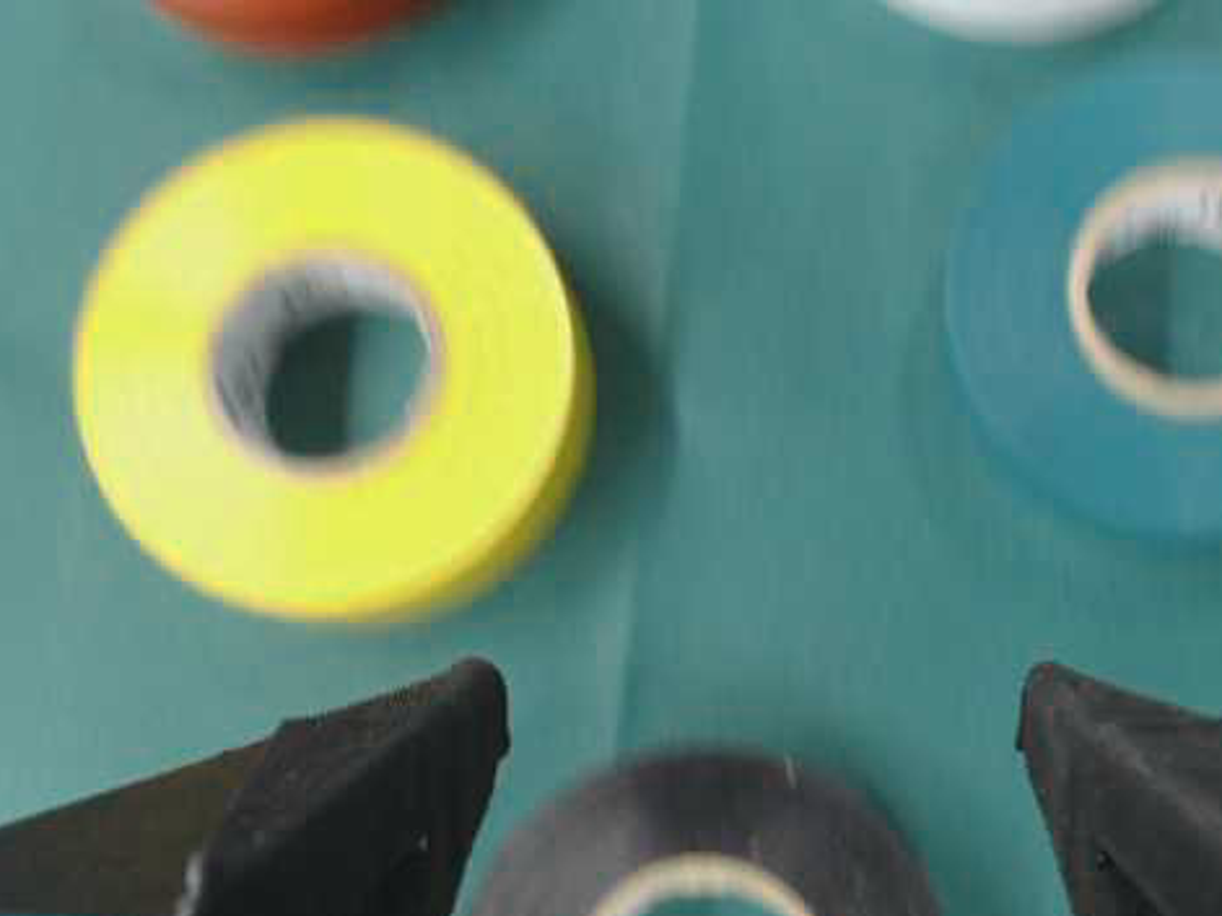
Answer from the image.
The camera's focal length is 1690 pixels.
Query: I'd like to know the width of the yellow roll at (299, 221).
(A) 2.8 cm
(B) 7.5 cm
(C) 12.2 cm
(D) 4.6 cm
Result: (B) 7.5 cm
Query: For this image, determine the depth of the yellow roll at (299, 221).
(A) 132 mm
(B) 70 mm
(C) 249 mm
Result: (C) 249 mm
